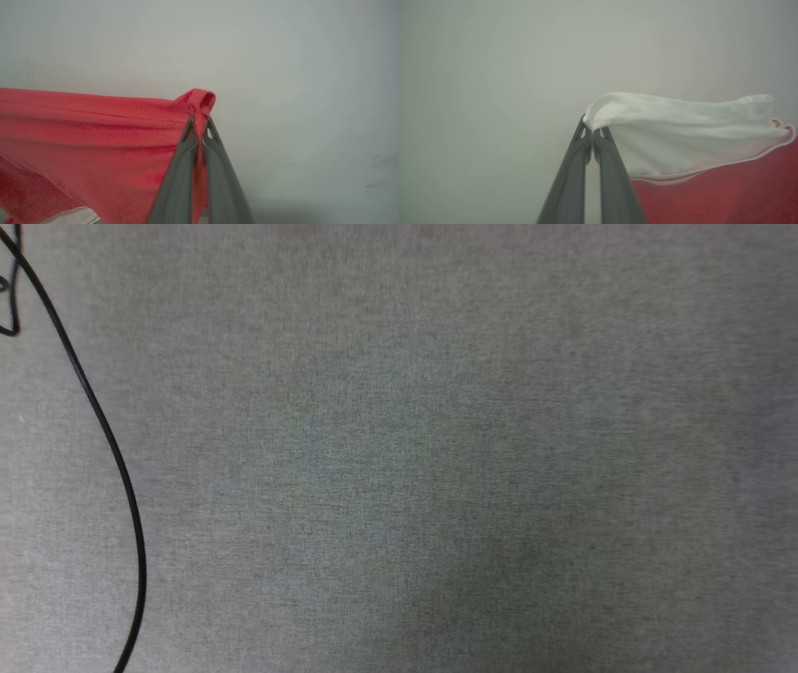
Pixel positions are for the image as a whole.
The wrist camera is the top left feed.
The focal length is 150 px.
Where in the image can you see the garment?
(94,130)

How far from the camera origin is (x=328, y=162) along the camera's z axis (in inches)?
12.31

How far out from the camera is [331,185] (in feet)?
1.146

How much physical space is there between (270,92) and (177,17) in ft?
0.608

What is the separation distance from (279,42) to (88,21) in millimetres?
289

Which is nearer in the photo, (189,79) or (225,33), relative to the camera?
(225,33)

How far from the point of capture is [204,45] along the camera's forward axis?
0.228 metres

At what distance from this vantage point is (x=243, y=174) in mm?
366

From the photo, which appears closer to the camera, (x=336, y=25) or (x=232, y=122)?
(x=336, y=25)

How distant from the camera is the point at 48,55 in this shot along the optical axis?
0.263 meters

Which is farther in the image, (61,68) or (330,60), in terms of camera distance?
(61,68)

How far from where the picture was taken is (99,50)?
0.248 m

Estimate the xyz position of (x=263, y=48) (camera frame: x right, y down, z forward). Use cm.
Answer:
(9.6, -9.1, 22.1)

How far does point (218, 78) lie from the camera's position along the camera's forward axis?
9.88 inches

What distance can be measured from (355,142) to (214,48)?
1.072 feet

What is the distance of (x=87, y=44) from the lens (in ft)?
0.805

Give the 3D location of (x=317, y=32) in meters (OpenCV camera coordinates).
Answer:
(0.165, -0.108, 0.203)

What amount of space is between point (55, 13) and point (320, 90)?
0.440 metres
